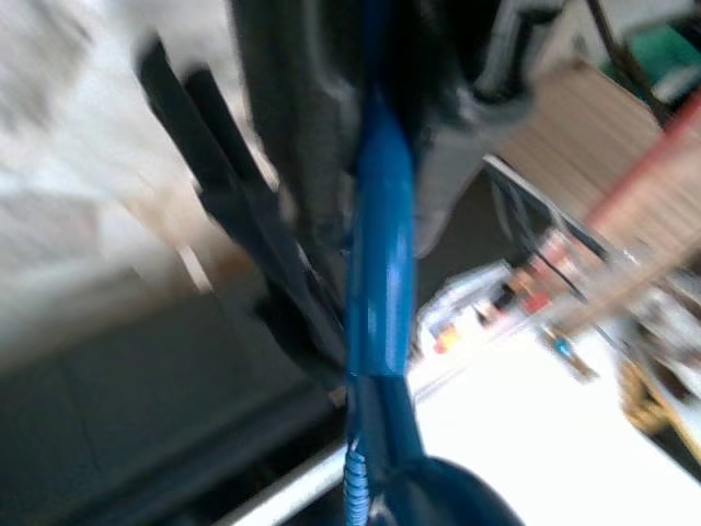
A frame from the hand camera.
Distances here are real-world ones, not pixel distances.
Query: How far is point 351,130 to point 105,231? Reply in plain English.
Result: Straight line: 1.020 m.
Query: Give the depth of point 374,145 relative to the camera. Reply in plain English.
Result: Depth: 0.062 m.
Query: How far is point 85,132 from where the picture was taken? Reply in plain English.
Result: It's about 0.825 m away.
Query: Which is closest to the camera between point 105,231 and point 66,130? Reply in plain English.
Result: I'd say point 66,130.
